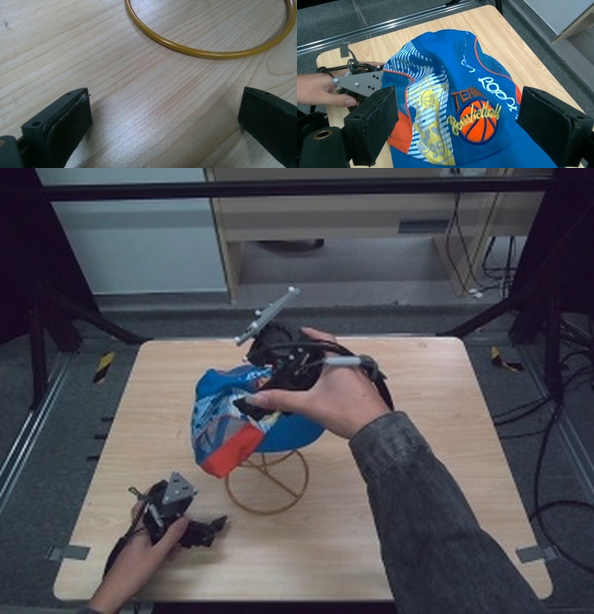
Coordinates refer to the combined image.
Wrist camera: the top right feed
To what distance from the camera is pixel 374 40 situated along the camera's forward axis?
46.0cm

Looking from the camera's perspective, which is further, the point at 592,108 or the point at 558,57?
the point at 558,57

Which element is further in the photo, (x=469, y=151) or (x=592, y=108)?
(x=592, y=108)

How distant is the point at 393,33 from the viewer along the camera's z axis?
0.48 meters

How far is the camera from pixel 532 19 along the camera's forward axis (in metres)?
1.40

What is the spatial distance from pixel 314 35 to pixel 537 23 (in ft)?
6.18

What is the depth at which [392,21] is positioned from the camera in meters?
1.32

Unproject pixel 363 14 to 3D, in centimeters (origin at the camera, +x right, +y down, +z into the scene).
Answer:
(-70.8, -60.0, 131.7)

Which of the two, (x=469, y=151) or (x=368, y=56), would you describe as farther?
(x=368, y=56)

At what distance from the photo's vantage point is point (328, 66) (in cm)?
41.7

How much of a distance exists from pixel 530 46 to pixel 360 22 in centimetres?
146.7

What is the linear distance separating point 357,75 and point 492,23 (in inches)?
18.43

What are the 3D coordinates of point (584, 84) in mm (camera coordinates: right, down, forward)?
(1095, 4, 1189)

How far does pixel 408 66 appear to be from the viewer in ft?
0.51

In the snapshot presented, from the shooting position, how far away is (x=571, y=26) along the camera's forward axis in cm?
117.8

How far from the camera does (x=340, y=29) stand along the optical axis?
1.23 metres

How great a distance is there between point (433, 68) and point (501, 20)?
510mm
